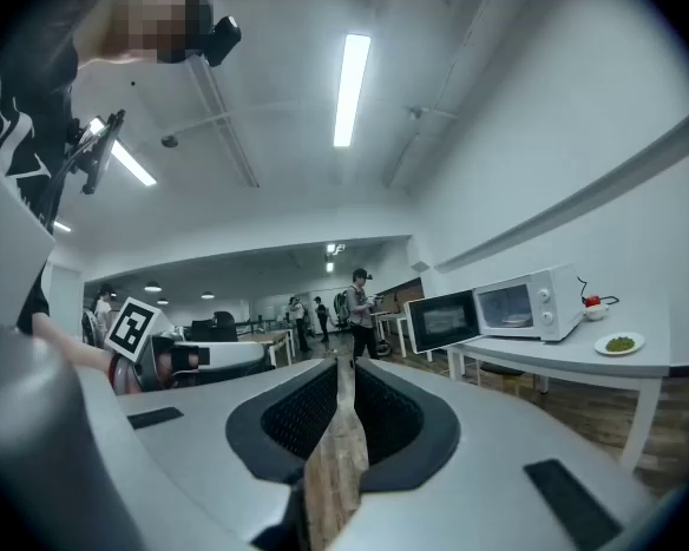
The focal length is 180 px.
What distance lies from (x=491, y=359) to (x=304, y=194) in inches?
128.89

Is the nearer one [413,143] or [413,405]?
[413,405]

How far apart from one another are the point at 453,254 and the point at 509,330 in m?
2.027

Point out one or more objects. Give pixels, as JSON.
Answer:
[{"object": "microwave", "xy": [532, 304]}]

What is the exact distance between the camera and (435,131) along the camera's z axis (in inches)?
74.97

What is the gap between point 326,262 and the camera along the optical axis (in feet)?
16.264

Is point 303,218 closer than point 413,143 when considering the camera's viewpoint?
No

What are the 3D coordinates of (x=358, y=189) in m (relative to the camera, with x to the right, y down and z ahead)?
(0.252, -1.611, 3.138)

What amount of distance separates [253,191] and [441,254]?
3398 mm

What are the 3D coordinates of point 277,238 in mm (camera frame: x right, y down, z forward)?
(-1085, -594, 2779)

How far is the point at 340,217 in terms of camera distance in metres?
2.992

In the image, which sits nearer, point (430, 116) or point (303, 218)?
point (430, 116)

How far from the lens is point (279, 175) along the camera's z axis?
2.739 m

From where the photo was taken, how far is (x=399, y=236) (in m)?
3.136

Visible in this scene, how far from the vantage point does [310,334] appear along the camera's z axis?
15.890 feet

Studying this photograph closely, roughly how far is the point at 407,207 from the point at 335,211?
140.3cm

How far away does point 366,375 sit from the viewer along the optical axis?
0.304 feet

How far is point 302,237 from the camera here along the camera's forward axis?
2841 mm
